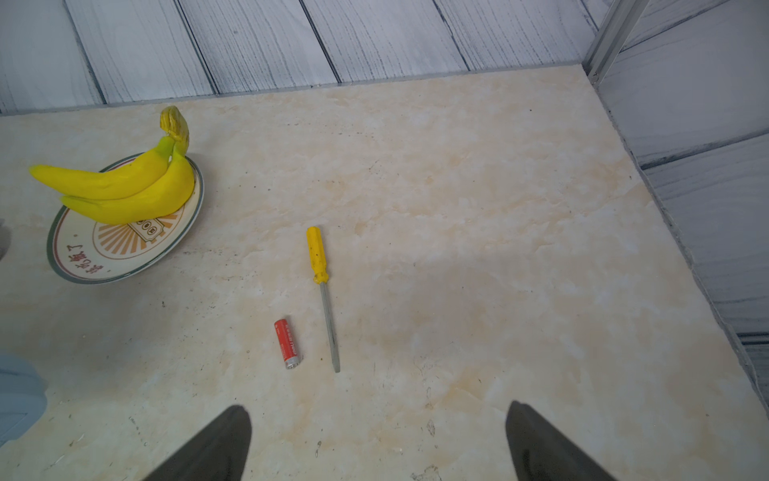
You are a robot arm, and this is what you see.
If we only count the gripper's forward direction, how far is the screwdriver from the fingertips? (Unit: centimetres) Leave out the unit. 21.5
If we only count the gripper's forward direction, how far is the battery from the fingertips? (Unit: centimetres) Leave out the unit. 14.3
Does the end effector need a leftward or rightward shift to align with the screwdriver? left
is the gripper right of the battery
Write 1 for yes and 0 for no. 1
